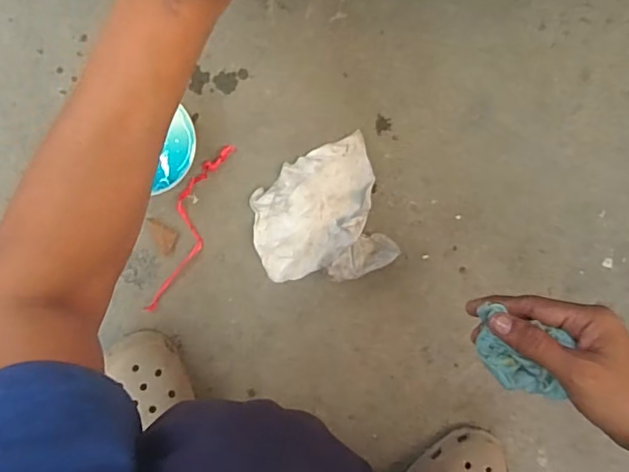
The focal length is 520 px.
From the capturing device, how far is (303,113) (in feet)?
2.033

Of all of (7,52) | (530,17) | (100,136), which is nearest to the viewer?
(100,136)

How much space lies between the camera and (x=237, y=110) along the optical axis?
2.010ft

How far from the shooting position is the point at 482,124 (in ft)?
2.092

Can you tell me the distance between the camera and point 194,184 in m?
0.613

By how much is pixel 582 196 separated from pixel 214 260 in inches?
18.43

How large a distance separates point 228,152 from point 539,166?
1.255 feet

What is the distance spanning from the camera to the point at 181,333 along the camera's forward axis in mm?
624

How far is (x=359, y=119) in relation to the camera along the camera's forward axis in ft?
2.050

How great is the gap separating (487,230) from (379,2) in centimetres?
30.7

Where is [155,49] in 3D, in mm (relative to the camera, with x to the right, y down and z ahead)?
(-99, -115, 323)

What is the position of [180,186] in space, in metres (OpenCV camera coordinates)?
(-0.157, -0.058, 0.606)

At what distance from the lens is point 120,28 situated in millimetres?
319

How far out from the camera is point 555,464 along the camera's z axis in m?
0.693

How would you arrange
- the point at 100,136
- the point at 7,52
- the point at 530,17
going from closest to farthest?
the point at 100,136 → the point at 7,52 → the point at 530,17

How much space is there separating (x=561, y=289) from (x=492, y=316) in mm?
340

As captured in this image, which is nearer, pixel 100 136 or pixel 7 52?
pixel 100 136

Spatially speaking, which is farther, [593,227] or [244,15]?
[593,227]

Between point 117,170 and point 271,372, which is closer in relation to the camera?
point 117,170

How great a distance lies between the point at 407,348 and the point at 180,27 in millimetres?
472

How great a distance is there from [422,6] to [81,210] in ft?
1.573

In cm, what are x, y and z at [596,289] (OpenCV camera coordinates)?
(37.2, 7.1, 68.3)

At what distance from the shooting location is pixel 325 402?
0.647 meters
